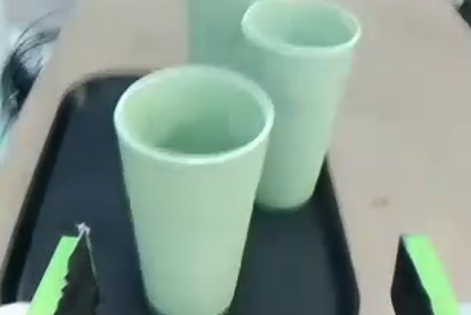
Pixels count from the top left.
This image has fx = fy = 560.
Prompt: I'd like to know the width of the placed cup at (192, 123). Give it in cm. Format: JSON
Response: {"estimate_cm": 7.5}

Prompt: distance from camera to the placed cup at (192, 123) in cm? Format: JSON
Response: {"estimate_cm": 35.8}

